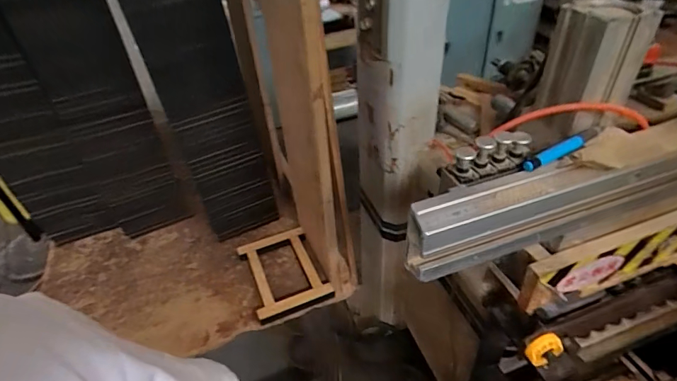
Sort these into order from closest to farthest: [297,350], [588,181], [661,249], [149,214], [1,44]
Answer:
[588,181]
[661,249]
[1,44]
[149,214]
[297,350]

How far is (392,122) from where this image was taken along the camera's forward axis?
108.4 cm

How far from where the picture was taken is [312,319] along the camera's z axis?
178.0 centimetres

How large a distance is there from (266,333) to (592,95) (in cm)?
159.5

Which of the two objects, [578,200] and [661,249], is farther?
[661,249]

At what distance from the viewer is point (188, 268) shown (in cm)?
113.8

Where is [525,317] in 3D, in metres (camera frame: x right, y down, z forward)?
(0.287, 0.195, 0.617)

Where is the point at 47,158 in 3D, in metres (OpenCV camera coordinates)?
(-0.790, -0.088, 1.092)

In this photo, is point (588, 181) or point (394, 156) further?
point (394, 156)

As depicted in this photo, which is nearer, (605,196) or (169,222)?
(605,196)

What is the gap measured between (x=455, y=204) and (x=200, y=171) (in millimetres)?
903

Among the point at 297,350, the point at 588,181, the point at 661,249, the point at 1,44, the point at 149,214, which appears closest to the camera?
the point at 588,181

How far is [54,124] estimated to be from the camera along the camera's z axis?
102.9 centimetres

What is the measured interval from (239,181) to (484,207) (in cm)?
88.2

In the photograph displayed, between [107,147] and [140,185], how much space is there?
150 millimetres

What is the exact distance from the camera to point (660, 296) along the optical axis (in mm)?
592

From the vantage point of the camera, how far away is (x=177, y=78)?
1033 mm

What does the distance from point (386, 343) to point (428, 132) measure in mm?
983

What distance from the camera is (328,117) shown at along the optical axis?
72.2cm

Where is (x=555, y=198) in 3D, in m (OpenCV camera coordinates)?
(0.215, 0.008, 0.398)

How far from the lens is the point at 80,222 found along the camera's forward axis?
124.8 centimetres

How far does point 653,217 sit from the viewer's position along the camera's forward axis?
53.9cm

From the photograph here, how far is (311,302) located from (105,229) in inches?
29.21
